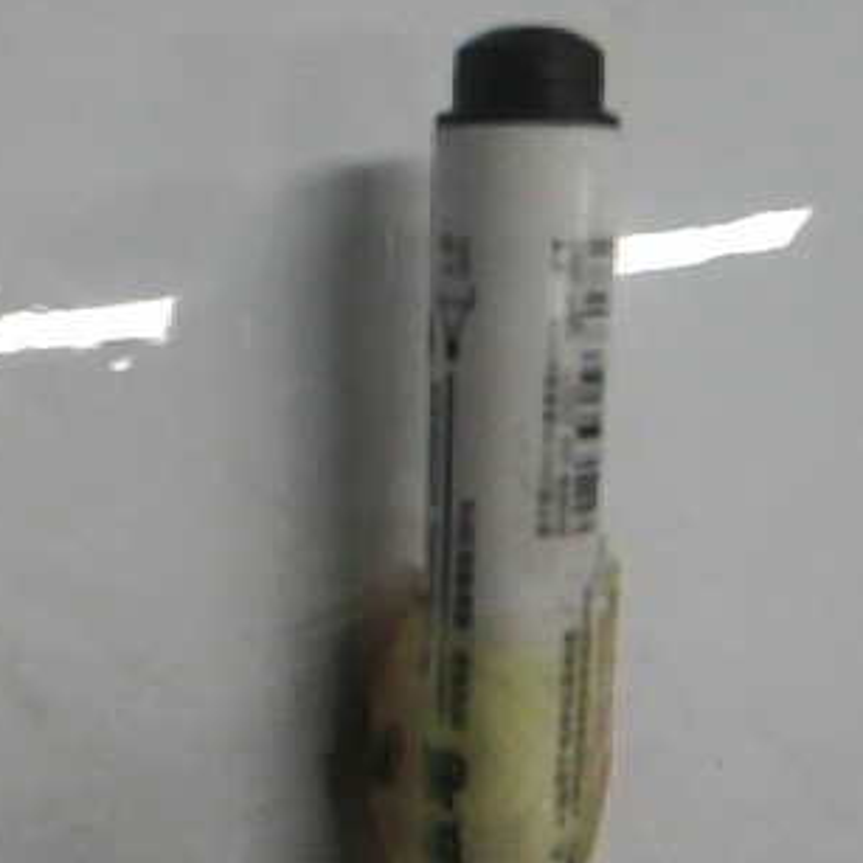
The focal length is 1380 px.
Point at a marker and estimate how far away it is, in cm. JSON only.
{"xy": [524, 588], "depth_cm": 11.7}
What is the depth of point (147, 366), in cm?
12.4
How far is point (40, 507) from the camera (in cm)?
12.3
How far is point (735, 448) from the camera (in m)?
0.160
